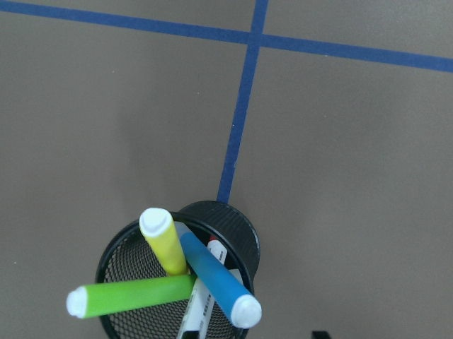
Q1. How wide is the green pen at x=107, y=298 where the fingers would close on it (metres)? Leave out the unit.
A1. 0.014

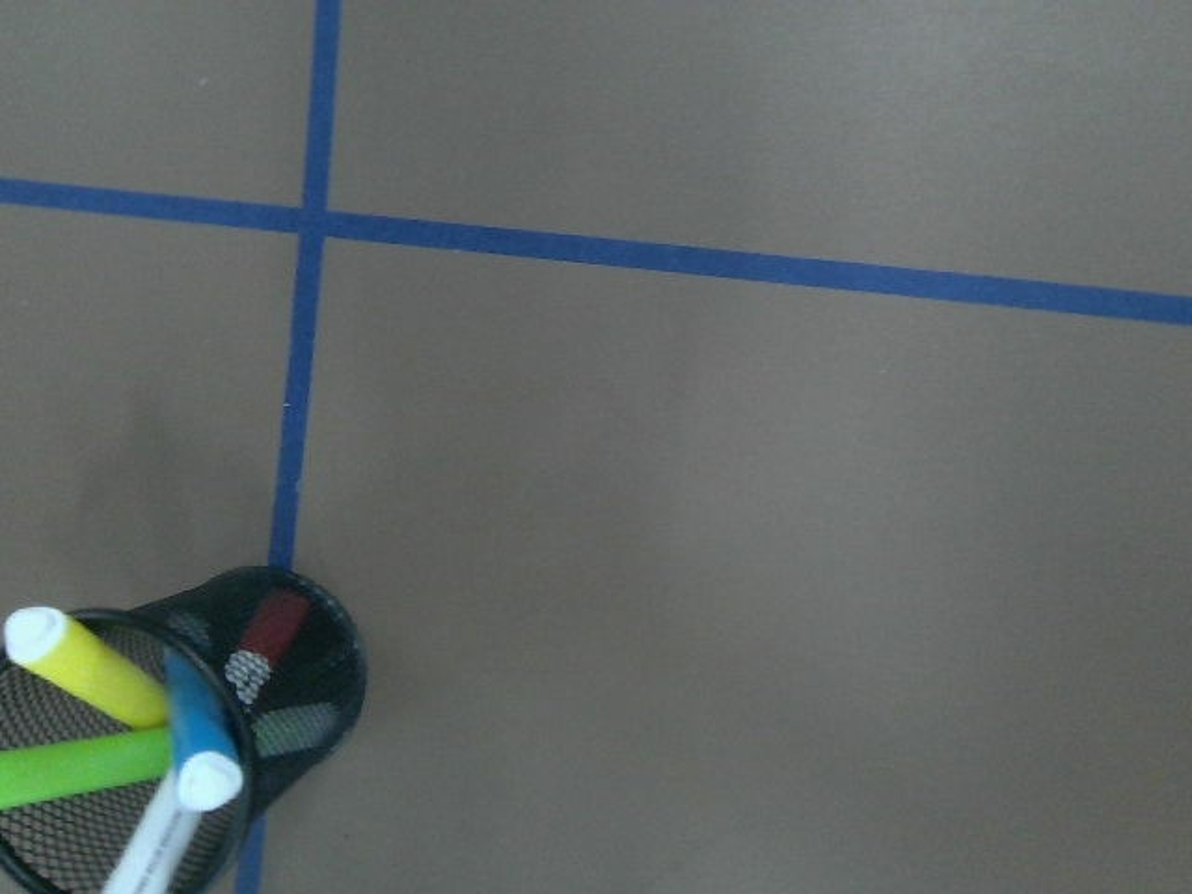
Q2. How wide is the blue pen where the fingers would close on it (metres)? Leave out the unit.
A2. 0.014

